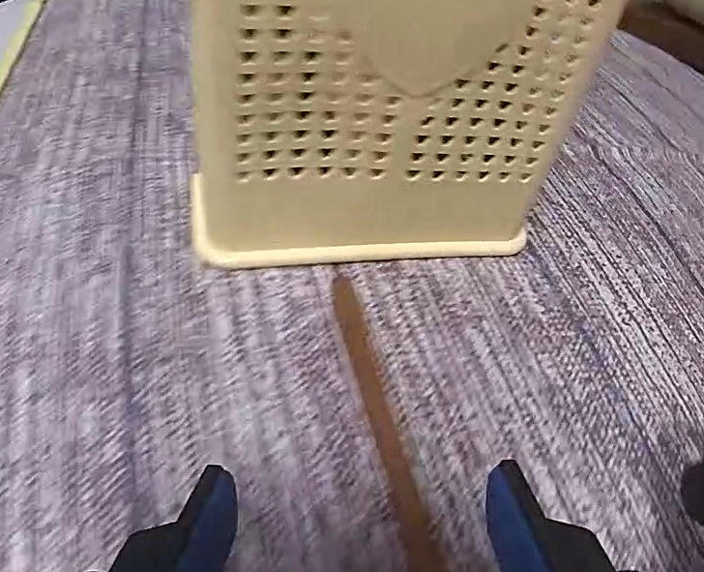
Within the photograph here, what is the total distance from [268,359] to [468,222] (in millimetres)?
94

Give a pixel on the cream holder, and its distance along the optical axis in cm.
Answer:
[408, 62], 16.6 cm

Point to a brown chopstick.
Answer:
(408,517)

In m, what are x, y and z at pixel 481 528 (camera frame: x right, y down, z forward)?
(0.036, 0.067, 0.152)

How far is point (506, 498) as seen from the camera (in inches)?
4.00

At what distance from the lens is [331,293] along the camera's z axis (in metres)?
0.21

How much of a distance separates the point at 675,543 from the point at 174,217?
215mm

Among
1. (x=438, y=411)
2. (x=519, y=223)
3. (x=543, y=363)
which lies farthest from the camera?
(x=519, y=223)

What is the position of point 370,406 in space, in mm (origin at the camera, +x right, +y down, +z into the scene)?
(6, 36, 175)

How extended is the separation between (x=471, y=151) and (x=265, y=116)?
0.07m

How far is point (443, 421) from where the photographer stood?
176 millimetres

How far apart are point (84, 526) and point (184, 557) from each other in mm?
73

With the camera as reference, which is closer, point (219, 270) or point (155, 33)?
point (219, 270)

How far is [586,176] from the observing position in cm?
29.2

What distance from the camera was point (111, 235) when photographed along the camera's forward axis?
0.21m

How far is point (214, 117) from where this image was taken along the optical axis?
169mm

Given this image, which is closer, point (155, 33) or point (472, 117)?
point (472, 117)

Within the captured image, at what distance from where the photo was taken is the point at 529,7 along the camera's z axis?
158 millimetres

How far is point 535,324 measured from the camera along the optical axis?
21.2 cm
